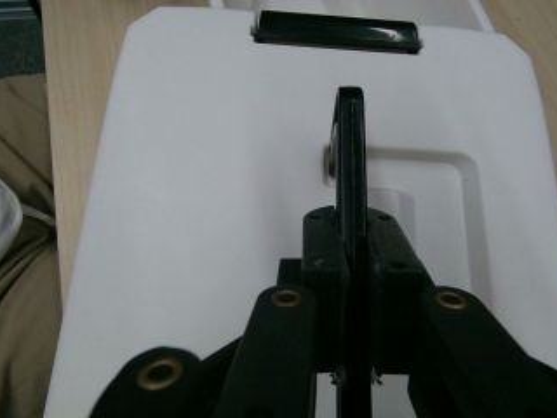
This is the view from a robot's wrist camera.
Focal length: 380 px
Input: Where along the depth axis is the black latch seen at (335, 32), counting from the camera (mm)? Reply in plain English.
Output: The distance between the lens and the black latch seen at (335, 32) is 141 millimetres.
Input: Of the point at (270, 317) and the point at (77, 359), which one is farther from the camera? Reply in plain English.
Output: Of the point at (77, 359) and the point at (270, 317), the camera is farther from the point at (77, 359).
Input: Camera-to-thin black handle seen at (348, 147) range (mm)? Reply in plain English.
Output: In this image, the depth of the thin black handle seen at (348, 147) is roughly 95 millimetres.
Input: What's the distance from my viewpoint to the point at (256, 316) (mm)? Reply in plain English.
Output: In camera coordinates, the point at (256, 316) has a depth of 65 millimetres.
